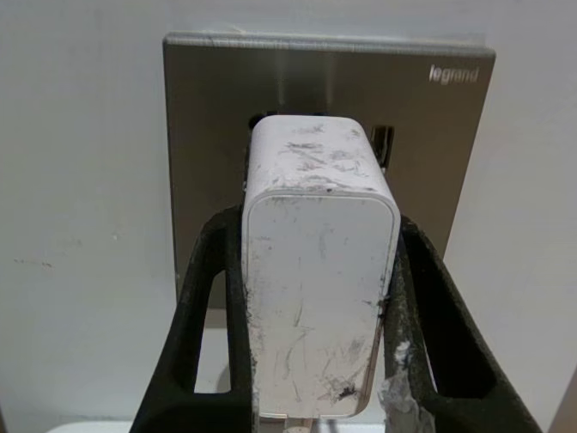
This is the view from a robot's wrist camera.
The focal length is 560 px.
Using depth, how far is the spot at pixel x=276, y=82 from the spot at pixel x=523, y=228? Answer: roughly 10.2 cm
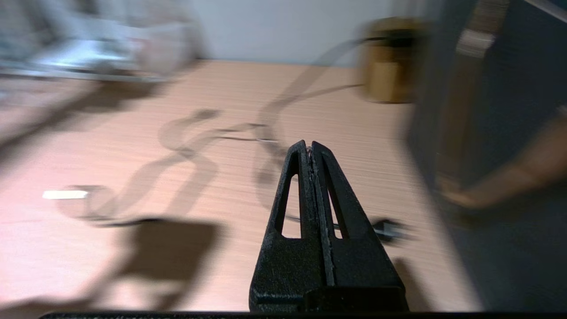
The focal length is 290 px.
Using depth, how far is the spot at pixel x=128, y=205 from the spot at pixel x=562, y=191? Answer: roughly 45.7 cm
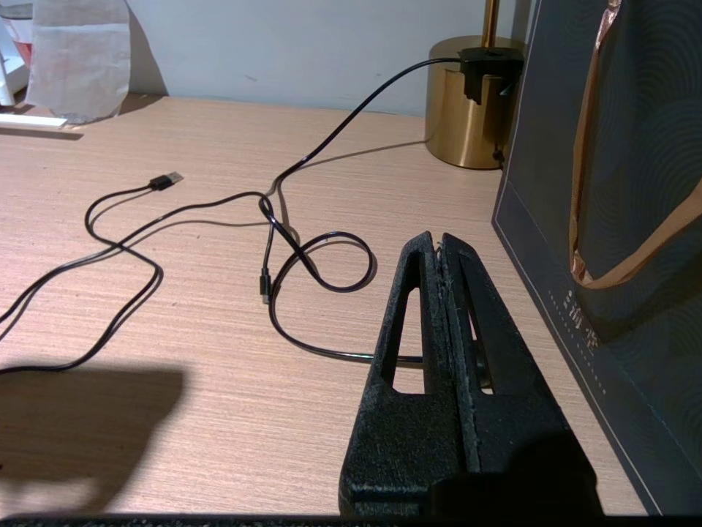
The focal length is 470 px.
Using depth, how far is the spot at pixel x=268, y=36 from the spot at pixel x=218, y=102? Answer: roughly 11.6 cm
